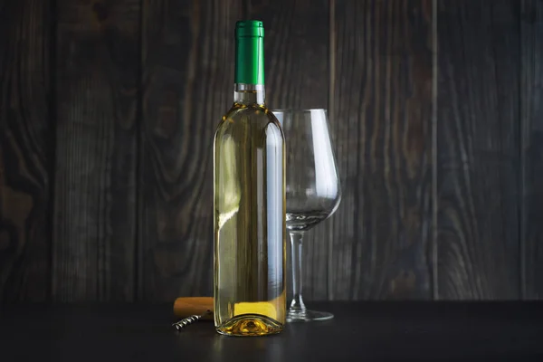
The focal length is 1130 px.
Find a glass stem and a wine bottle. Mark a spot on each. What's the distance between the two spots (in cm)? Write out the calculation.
Glass stem: pixel (297, 272), depth ≈ 125.5 cm
Wine bottle: pixel (249, 202), depth ≈ 111.8 cm
Difference across the image ≈ 9.6 cm
Depth difference = 125.5 - 111.8 = 13.7 cm
Straight-line distance = √(difference across the image² + depth difference²) = √(9.6² + 13.7²) = 16.7 cm
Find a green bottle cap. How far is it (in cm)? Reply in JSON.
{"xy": [250, 52], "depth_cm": 110.9}
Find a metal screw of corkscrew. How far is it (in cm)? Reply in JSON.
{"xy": [189, 320], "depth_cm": 117.3}
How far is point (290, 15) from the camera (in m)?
1.527
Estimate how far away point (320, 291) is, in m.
1.525
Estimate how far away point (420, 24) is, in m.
1.536
